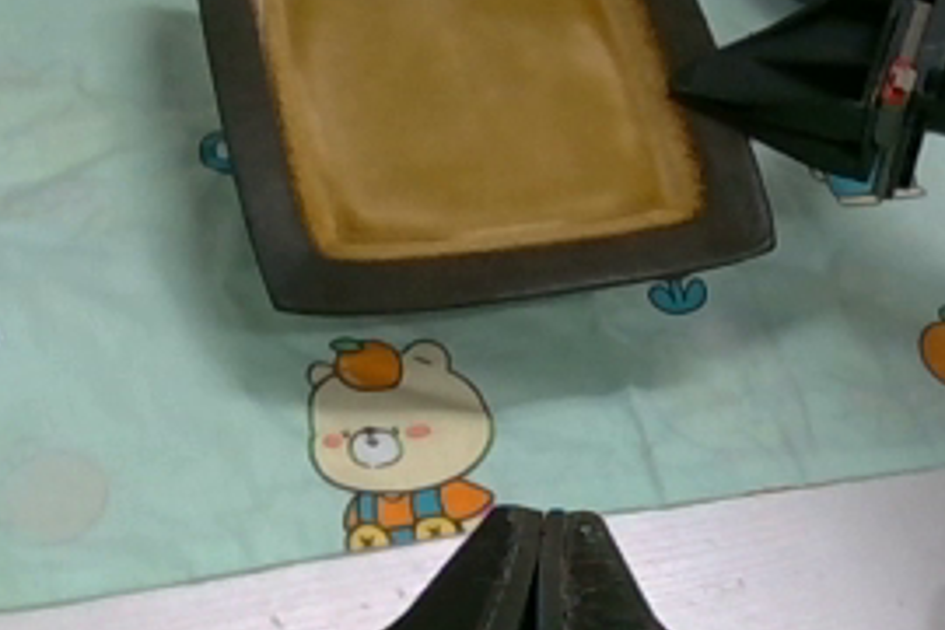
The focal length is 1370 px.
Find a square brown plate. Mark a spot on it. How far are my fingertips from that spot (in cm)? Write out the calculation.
Where the fingertips would meet: at (536, 533), depth ≈ 14.9 cm
Square brown plate: at (446, 50), depth ≈ 53.4 cm
Forward = object depth − fingertip depth = 53.4 − 14.9 = 38.5 cm
Right of the fingertips ≈ -5.1 cm
Down from the fingertips ≈ -14.6 cm
Total distance = √(forward² + right² + down²) = √(38.5² + (-5.1)² + (-14.6)²) = 41.5 cm
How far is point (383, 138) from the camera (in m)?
0.510
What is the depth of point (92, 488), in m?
0.449
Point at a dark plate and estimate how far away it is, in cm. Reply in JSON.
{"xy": [733, 225], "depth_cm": 51.9}
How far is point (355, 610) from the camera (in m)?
0.457
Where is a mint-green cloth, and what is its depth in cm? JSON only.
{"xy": [47, 372], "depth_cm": 46.6}
